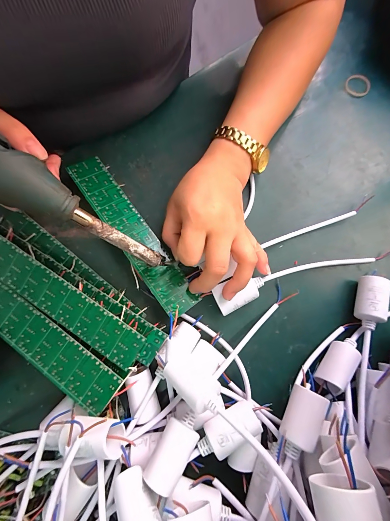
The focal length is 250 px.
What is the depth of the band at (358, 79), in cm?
32.4
